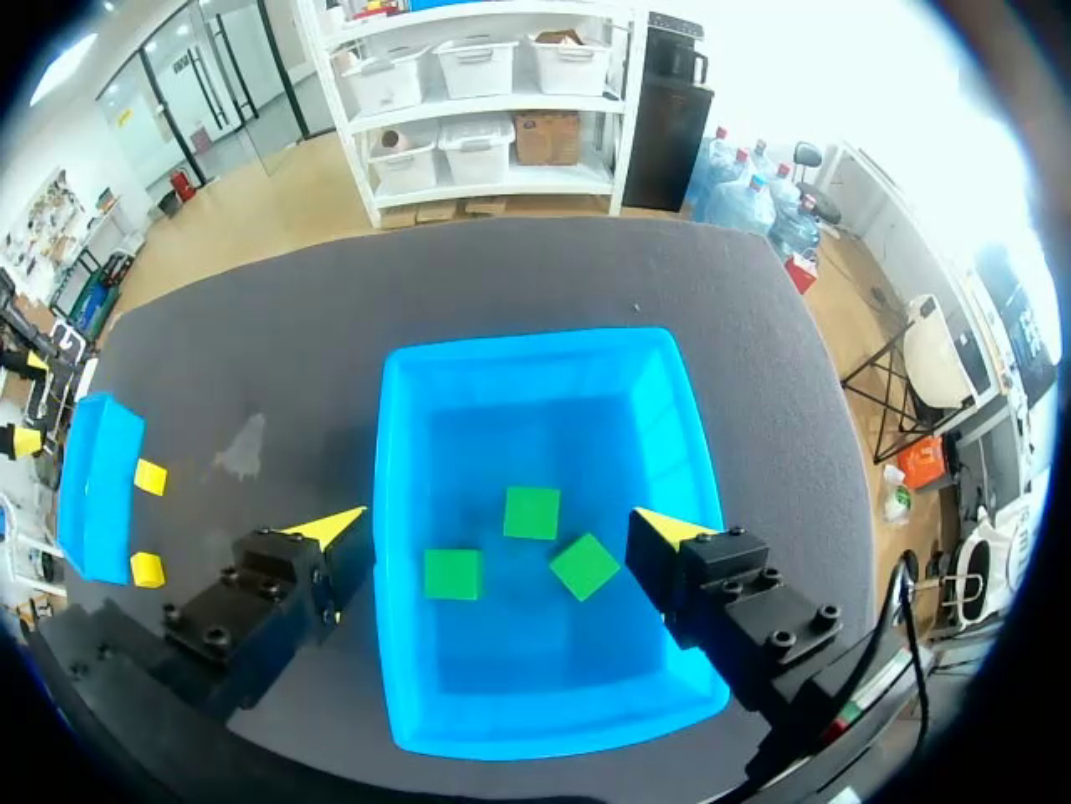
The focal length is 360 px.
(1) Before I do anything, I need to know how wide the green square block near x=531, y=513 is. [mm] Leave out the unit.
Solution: 29
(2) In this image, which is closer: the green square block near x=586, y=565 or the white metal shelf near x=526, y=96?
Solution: green square block
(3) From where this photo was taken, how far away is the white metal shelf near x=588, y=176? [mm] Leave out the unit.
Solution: 1311
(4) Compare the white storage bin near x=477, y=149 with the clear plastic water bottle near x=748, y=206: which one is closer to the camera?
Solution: clear plastic water bottle
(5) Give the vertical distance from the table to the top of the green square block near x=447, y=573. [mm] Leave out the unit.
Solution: 26
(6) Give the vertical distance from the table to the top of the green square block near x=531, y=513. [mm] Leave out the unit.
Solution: 37
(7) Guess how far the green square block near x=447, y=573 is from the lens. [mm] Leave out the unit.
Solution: 186
